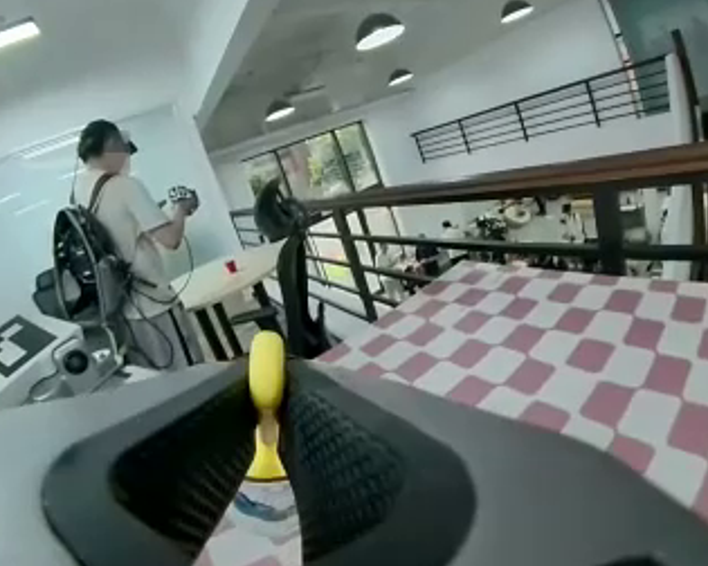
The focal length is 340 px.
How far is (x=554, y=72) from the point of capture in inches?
166.70

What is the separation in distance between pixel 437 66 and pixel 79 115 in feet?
19.13

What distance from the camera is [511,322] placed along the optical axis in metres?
0.75

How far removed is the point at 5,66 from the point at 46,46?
477 millimetres

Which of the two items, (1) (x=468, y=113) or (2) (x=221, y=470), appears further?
(1) (x=468, y=113)

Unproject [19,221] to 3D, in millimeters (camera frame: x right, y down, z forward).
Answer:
(-2920, -358, 2060)

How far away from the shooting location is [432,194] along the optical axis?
1143 millimetres

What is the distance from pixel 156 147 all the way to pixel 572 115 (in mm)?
5610

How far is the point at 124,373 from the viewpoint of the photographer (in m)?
0.23

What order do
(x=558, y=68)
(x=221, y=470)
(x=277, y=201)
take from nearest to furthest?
1. (x=221, y=470)
2. (x=277, y=201)
3. (x=558, y=68)

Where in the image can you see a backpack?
(100, 236)

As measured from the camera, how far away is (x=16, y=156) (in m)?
1.89

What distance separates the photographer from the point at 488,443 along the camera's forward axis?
2.96 inches

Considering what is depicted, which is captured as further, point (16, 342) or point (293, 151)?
point (293, 151)

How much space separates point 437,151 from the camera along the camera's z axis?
6458 millimetres

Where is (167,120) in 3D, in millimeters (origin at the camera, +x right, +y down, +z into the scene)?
(-1674, -1430, 2488)

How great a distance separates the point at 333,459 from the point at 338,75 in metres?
5.62

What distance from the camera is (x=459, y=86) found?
542.2cm
